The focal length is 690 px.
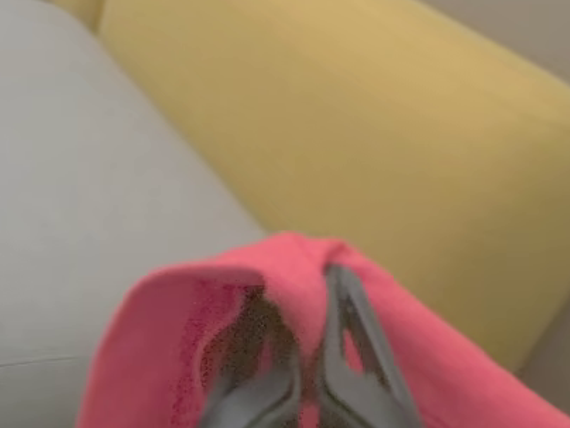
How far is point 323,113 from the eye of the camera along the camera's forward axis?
0.970 metres

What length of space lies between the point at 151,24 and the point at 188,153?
440 mm

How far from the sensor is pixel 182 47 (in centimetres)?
129.2

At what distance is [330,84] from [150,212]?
31.3cm

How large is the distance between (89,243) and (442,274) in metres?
0.403

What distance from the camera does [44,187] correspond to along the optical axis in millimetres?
809

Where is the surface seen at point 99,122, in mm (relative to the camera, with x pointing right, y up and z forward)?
(-275, 136, 1034)

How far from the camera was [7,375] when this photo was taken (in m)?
0.599

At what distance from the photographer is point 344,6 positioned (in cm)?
100.7

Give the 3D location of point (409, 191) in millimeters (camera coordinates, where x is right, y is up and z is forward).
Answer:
(152, 27, 839)

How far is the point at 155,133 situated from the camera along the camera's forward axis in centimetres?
109.5

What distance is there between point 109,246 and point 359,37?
1.470 feet

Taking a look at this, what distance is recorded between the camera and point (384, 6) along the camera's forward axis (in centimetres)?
99.8

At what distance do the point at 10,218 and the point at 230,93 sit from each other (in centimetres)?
50.9

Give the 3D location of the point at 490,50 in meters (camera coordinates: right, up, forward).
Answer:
(0.280, 0.224, 0.941)

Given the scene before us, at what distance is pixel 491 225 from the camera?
0.781m

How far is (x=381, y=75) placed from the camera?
35.33 inches
